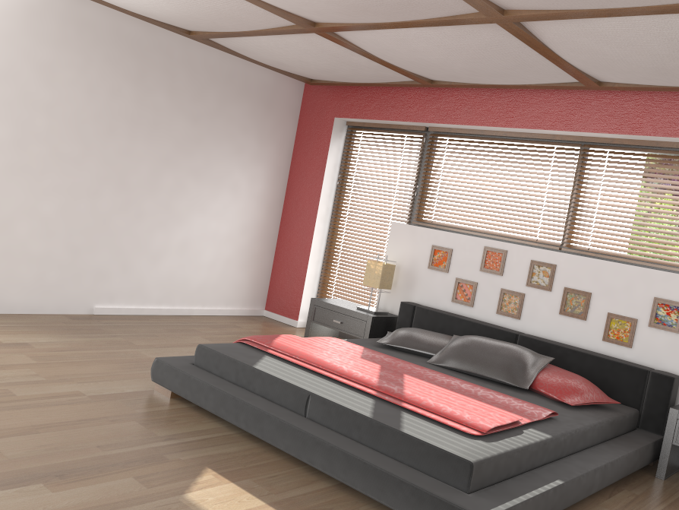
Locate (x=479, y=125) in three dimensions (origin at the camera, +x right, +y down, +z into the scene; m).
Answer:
(1.15, -1.06, 5.51)

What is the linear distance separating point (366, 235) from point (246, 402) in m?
3.31

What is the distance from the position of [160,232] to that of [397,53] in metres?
2.66

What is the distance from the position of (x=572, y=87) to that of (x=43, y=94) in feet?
12.6

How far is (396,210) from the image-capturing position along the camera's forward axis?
6246mm

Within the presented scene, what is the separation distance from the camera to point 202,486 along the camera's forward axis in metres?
2.75

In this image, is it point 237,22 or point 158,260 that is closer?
point 237,22

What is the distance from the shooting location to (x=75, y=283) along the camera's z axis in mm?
5453

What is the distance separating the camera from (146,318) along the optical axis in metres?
5.82

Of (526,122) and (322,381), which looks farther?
(526,122)

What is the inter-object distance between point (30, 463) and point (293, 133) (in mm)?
4751

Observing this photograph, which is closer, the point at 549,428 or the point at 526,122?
the point at 549,428

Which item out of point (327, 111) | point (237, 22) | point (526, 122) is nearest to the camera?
point (237, 22)

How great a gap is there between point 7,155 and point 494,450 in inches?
157

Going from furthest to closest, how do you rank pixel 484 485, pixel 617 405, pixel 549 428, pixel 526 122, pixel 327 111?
pixel 327 111
pixel 526 122
pixel 617 405
pixel 549 428
pixel 484 485

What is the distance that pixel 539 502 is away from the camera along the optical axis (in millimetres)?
2804

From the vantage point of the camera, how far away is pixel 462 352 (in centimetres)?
443

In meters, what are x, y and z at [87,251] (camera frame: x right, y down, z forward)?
(-2.03, -0.02, 5.48)

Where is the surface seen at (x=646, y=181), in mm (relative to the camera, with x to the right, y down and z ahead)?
(2193, -526, 4763)

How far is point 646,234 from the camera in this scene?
187 inches

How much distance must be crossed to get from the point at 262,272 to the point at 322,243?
70cm

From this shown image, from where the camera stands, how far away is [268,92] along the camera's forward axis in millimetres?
6562

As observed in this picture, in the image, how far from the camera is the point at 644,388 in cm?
425
